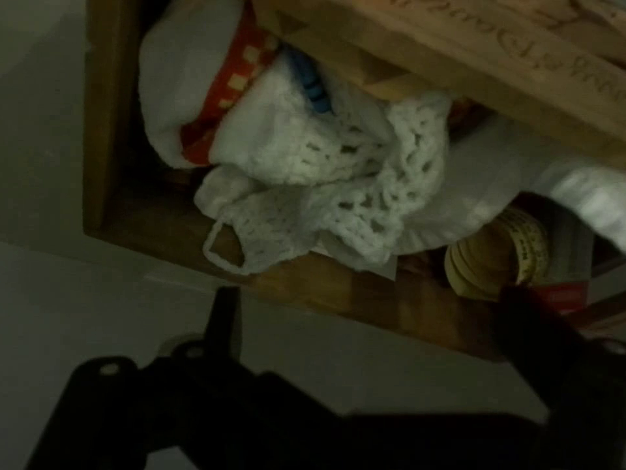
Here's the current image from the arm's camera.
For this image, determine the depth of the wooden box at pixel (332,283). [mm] Around 317 millimetres.
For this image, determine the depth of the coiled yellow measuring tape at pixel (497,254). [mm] Around 329 millimetres.
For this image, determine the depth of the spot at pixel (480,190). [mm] Around 256 millimetres.
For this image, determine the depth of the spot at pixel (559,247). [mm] Around 311 millimetres.
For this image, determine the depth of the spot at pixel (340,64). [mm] Around 173 millimetres.
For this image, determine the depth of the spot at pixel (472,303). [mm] Around 358 millimetres.
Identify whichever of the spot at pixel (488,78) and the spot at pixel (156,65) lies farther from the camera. The spot at pixel (156,65).
